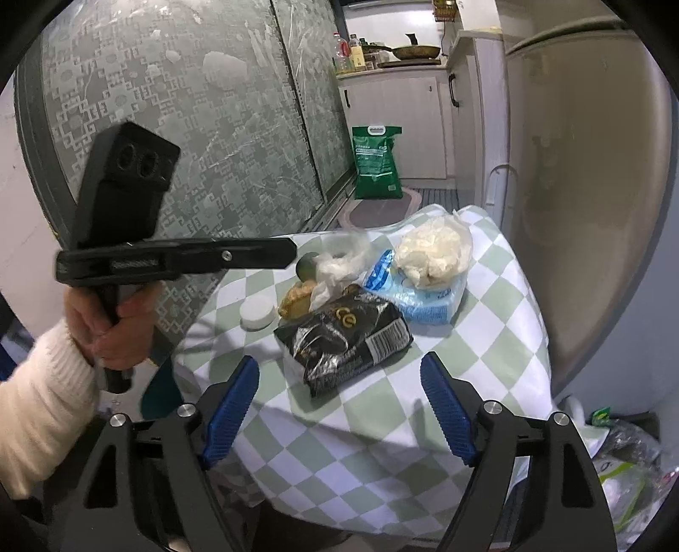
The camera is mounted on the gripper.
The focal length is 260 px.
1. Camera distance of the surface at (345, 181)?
About 1.423 m.
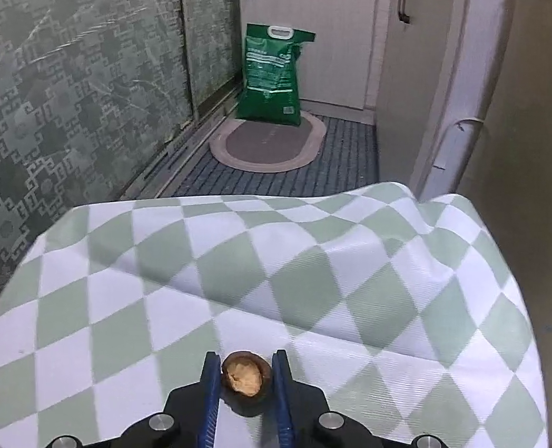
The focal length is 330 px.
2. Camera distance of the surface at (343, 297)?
About 0.141 m.
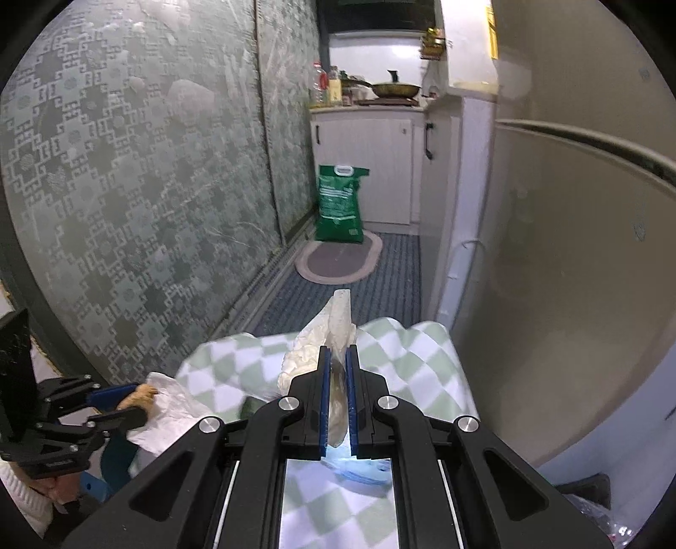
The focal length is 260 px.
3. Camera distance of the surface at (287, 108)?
About 1.070 m.
